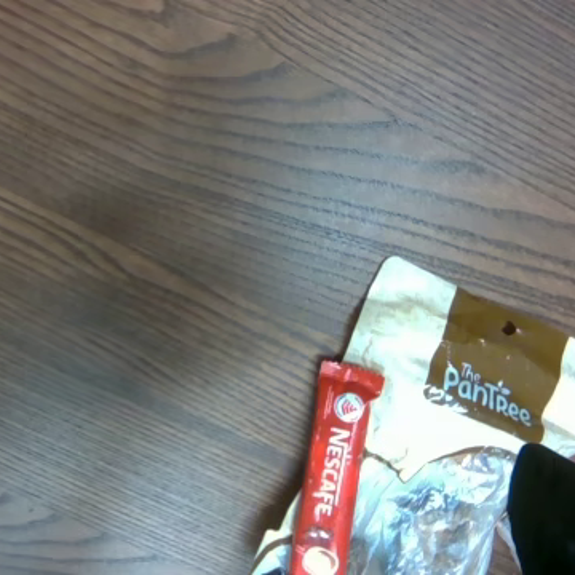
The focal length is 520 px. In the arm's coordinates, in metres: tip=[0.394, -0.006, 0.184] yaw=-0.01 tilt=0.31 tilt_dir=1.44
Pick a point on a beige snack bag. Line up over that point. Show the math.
Beige snack bag: pixel (499, 384)
Going straight down, the gripper lands at: (218, 299)
Error right in the image ≈ 0.150 m
Error up in the image ≈ -0.042 m
Image right, in the arm's axes = (cos(yaw), sin(yaw)) = (cos(-0.01), sin(-0.01)) = (1.000, -0.010)
Image up, in the arm's axes = (-sin(yaw), cos(yaw)) = (0.010, 1.000)
Move = error right · image right + error up · image up = 0.150 · (1.000, -0.010) + (-0.042) · (0.010, 1.000) = (0.150, -0.044) m
Target = tip + move = (0.394, -0.006) + (0.150, -0.044) = (0.544, -0.050) m
Distance to move = √(0.150² + (-0.044)²) = 0.156 m
Lined up before the move (within 0.02 m)? 0.156 ≥ 0.02, so no
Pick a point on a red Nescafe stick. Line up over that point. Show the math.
Red Nescafe stick: pixel (350, 385)
Going straight down, the gripper lands at: (218, 299)
Error right in the image ≈ 0.069 m
Error up in the image ≈ -0.043 m
Image right, in the arm's axes = (cos(yaw), sin(yaw)) = (cos(-0.01), sin(-0.01)) = (1.000, -0.010)
Image up, in the arm's axes = (-sin(yaw), cos(yaw)) = (0.010, 1.000)
Move = error right · image right + error up · image up = 0.069 · (1.000, -0.010) + (-0.043) · (0.010, 1.000) = (0.069, -0.044) m
Target = tip + move = (0.394, -0.006) + (0.069, -0.044) = (0.463, -0.050) m
Distance to move = √(0.069² + (-0.044)²) = 0.082 m
Lined up before the move (within 0.02 m)? 0.082 ≥ 0.02, so no
